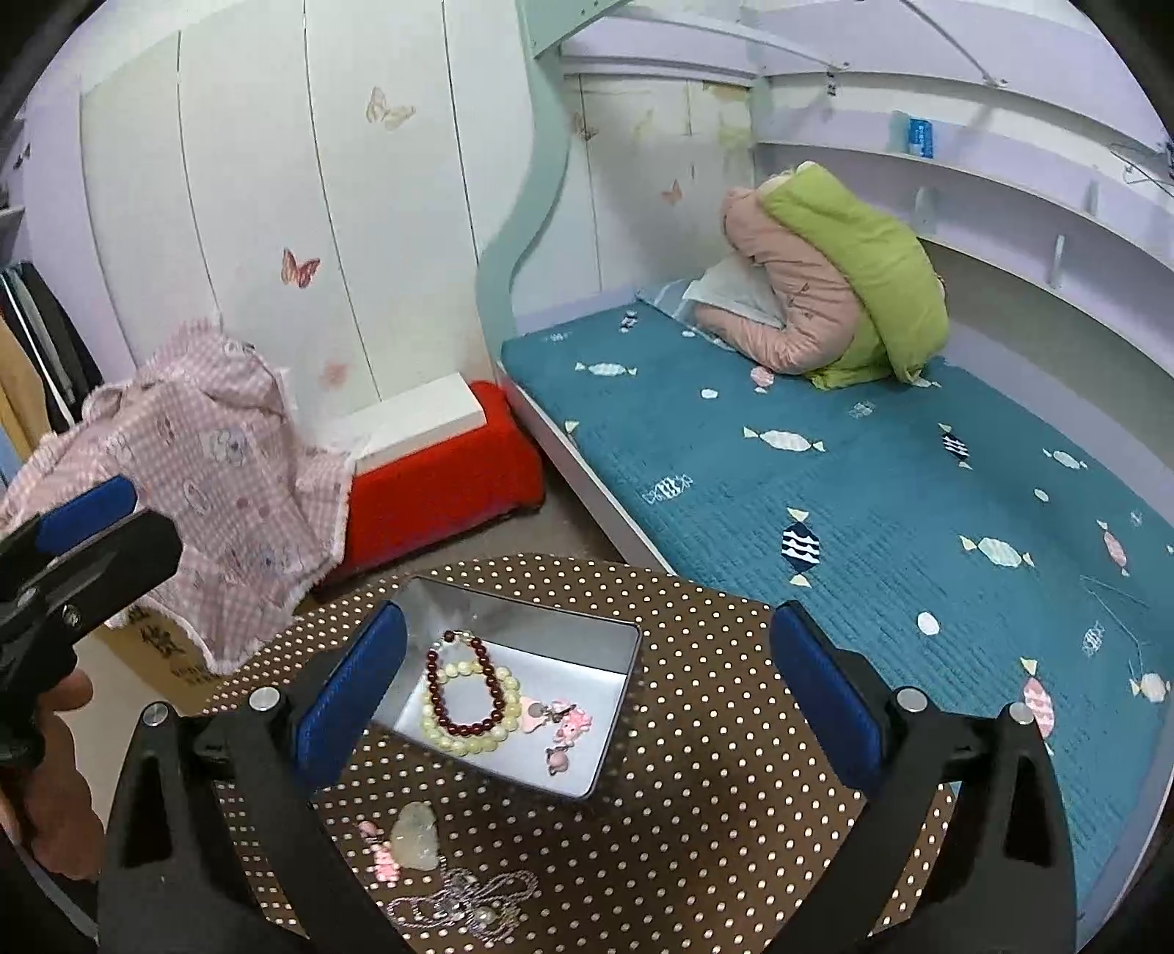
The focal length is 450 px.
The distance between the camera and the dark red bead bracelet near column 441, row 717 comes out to 24.3 centimeters.
